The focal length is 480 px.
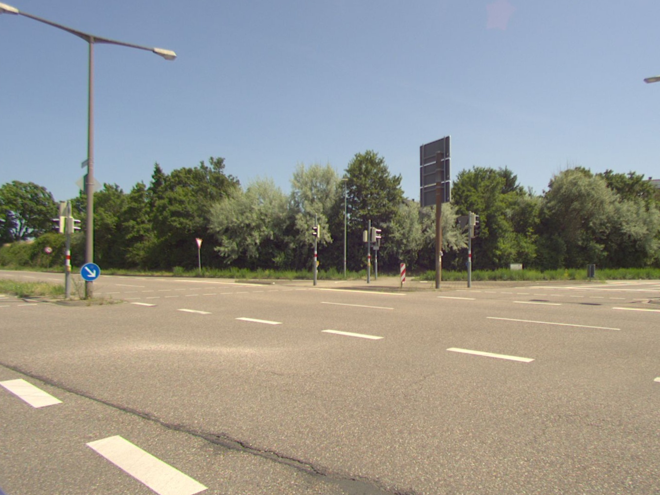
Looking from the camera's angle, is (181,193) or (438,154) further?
(181,193)

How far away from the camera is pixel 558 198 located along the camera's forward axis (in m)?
41.0

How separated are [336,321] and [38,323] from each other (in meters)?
6.68

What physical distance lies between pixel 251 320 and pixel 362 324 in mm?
2598

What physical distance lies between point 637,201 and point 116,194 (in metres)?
51.5

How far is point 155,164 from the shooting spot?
5236cm

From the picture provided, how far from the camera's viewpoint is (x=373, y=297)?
54.0 ft

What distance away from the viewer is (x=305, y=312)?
1238 cm

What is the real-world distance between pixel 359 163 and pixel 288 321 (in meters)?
29.2

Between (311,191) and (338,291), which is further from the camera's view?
(311,191)

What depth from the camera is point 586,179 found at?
39198 mm

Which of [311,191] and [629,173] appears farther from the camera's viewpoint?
[629,173]

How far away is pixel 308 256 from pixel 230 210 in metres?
7.72

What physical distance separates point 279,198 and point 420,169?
19.5 meters

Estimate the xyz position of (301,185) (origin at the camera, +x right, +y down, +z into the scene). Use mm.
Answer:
(-2187, -4826, 39133)

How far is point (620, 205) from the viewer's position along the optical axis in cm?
4002

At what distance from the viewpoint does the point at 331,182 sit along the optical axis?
39.0 m

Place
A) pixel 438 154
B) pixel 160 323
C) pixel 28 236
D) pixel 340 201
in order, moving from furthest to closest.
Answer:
pixel 28 236 > pixel 340 201 > pixel 438 154 > pixel 160 323

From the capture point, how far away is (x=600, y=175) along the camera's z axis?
44287 millimetres

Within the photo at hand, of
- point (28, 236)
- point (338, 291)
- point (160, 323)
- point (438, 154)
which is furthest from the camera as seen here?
point (28, 236)

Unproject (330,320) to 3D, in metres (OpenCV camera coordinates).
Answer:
(0.02, 1.59, 10.80)

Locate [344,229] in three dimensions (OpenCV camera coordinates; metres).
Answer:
(1.08, -1.26, 34.94)

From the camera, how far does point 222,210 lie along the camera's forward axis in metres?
41.6
